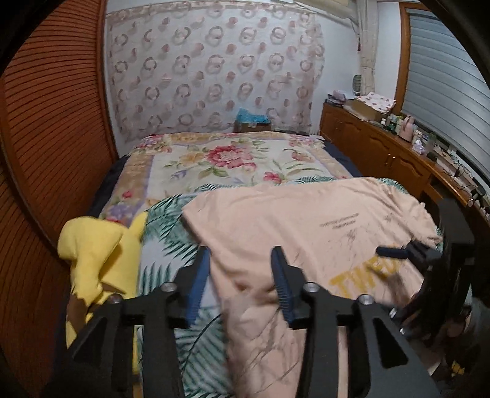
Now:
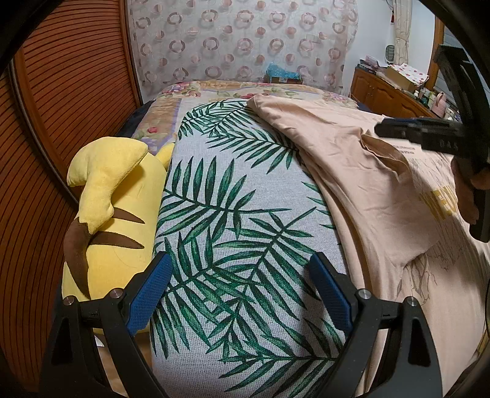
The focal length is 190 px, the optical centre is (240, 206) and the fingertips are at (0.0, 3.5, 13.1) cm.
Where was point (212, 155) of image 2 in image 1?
[167, 262]
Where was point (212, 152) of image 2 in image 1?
[167, 260]
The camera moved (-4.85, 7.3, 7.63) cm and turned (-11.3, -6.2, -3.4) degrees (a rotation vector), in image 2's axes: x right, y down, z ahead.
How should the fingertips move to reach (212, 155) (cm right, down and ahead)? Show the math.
Same point in image 1: (167, 262)
Lens distortion: too large to triangulate
Estimated depth ≈ 18.0 cm
Right of the camera ≈ -2.7 cm
Down from the camera ≈ -5.0 cm
Offset = (right, down, depth) − fingertips = (-2.7, -5.0, 18.0) − (0.0, 3.5, 13.1) = (-2.7, -8.5, 4.9) cm
Would closing now pinch that exact spot? no
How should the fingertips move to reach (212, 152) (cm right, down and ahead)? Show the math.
Same point in image 1: (167, 260)
Lens distortion: too large to triangulate
Estimated depth ≈ 18.2 cm
Right of the camera ≈ -2.8 cm
Down from the camera ≈ -5.3 cm
Offset = (right, down, depth) − fingertips = (-2.8, -5.3, 18.2) − (0.0, 3.5, 13.1) = (-2.8, -8.8, 5.1) cm
Would closing now pinch that exact spot? no
